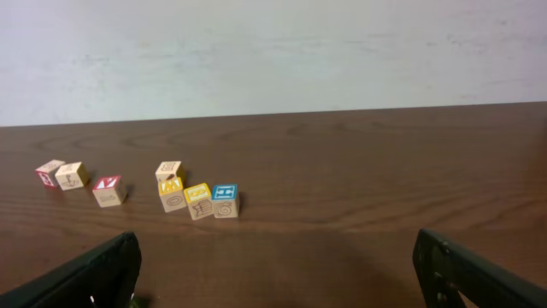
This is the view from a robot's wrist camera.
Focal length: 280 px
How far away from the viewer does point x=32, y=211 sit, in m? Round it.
0.38 m
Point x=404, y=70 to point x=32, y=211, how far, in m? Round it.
0.67 m
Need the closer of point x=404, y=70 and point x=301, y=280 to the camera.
point x=301, y=280
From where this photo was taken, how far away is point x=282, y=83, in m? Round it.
0.57 m
